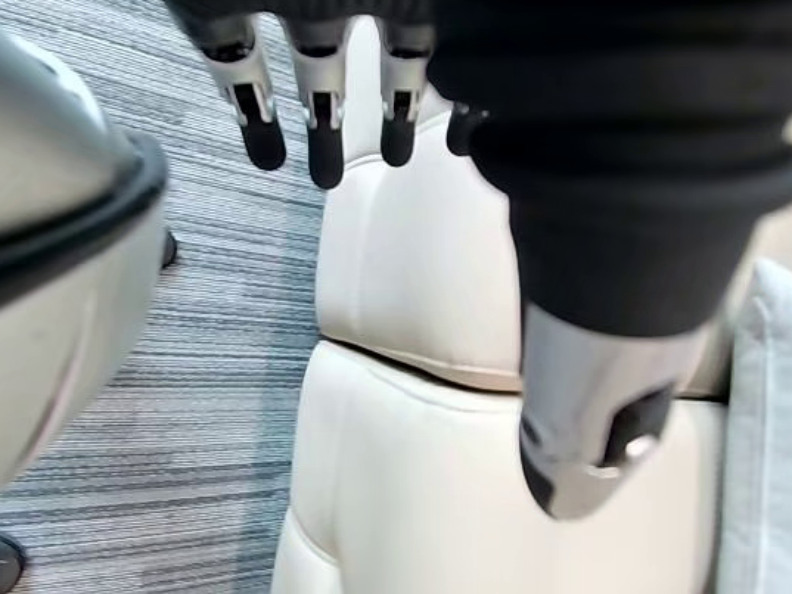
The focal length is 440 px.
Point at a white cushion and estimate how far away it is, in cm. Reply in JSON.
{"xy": [410, 498], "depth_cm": 31.9}
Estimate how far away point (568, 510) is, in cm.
8.7
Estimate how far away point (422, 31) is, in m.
0.12
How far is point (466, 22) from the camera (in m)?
0.06
